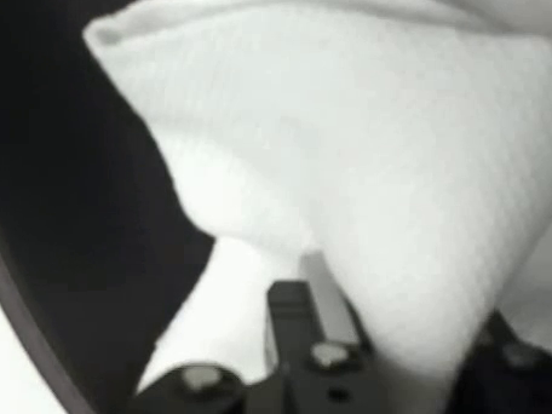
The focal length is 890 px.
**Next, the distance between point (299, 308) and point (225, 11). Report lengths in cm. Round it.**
The distance is about 5 centimetres.

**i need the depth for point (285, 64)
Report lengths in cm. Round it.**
It's about 15 centimetres away.

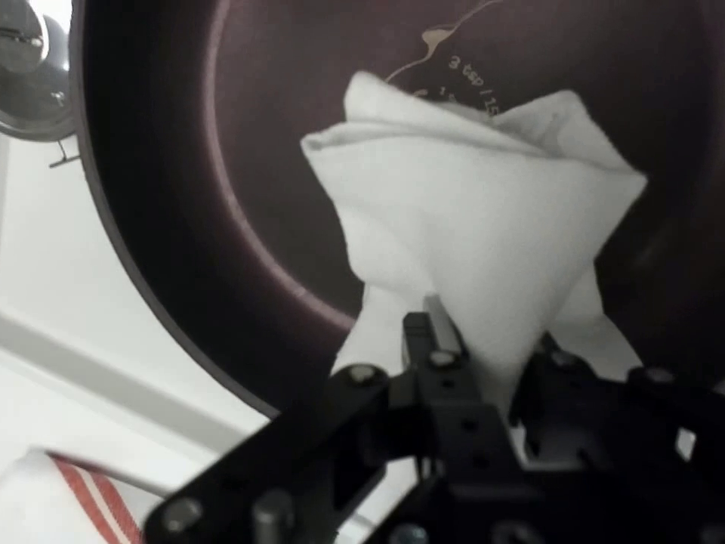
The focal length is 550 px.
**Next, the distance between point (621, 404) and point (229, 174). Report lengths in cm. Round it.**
The distance is about 24 centimetres.

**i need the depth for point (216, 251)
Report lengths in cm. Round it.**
It's about 30 centimetres away.

